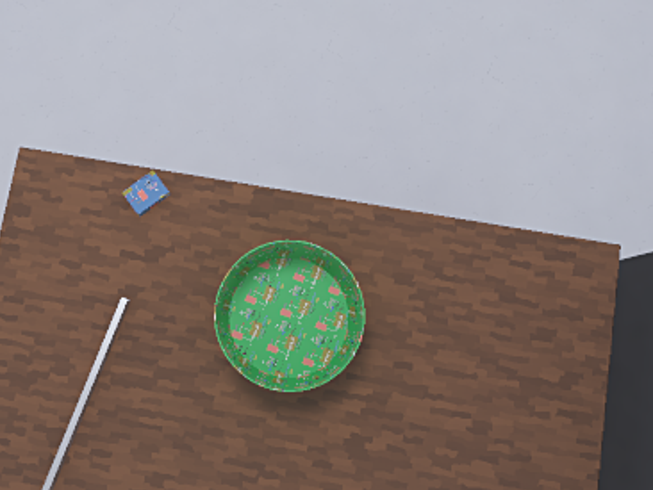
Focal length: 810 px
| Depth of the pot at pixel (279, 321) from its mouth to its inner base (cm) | 8.2 |
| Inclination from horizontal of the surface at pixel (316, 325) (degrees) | 0 |
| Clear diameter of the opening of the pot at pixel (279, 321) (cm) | 18.7 |
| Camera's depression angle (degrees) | 82 |
